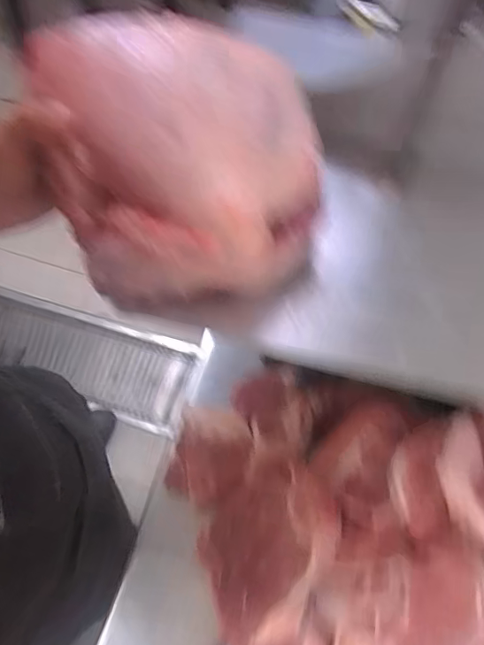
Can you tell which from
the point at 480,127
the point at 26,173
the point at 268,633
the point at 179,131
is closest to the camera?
the point at 179,131

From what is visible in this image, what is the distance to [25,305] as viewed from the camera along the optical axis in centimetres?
186.2

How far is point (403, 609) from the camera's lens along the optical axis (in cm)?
46.5

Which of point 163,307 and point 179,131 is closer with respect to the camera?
point 179,131

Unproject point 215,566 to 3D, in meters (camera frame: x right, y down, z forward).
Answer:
(-0.033, 0.299, 0.604)

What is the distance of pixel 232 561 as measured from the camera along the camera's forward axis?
593 millimetres

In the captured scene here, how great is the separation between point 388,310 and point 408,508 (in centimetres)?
24.3

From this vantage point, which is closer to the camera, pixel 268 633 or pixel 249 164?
pixel 249 164

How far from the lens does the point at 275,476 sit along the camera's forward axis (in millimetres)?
601

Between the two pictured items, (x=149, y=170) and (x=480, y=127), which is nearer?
(x=149, y=170)

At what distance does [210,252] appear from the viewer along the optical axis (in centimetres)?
35.5

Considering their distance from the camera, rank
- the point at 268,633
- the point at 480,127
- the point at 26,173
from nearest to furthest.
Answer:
the point at 26,173
the point at 480,127
the point at 268,633

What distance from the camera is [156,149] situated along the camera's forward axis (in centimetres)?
34.0

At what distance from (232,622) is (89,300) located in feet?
4.67

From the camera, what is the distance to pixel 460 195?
1.584 feet

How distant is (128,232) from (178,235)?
37 millimetres

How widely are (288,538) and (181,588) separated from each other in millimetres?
200

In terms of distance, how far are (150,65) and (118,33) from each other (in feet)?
0.09

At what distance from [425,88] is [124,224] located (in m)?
0.29

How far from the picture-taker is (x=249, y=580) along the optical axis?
0.56 metres

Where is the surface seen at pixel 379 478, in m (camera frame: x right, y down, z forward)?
(0.162, 0.185, 0.591)

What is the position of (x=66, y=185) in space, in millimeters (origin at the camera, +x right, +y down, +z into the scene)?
(-127, -98, 377)

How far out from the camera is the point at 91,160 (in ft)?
1.17
